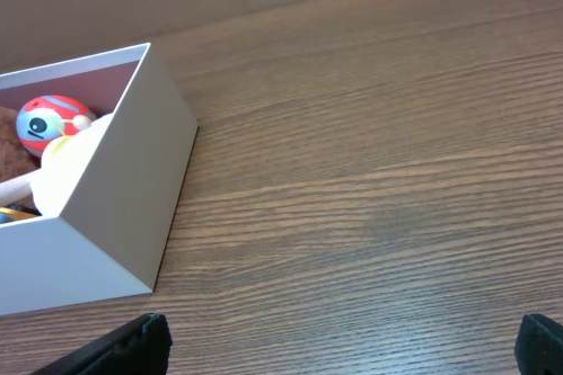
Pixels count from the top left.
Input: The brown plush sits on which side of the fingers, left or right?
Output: left
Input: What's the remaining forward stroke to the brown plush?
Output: 202 millimetres
